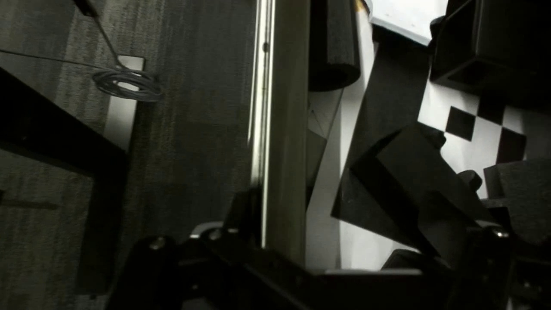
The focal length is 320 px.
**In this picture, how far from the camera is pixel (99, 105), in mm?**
Estimated at 855 mm.

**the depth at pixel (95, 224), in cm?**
The depth is 75.4 cm.

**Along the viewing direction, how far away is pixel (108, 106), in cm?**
Maybe 85.7 cm.

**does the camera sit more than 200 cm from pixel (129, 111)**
No

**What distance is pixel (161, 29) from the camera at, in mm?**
I'd estimate 918 mm.

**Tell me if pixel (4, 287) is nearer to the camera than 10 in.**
No

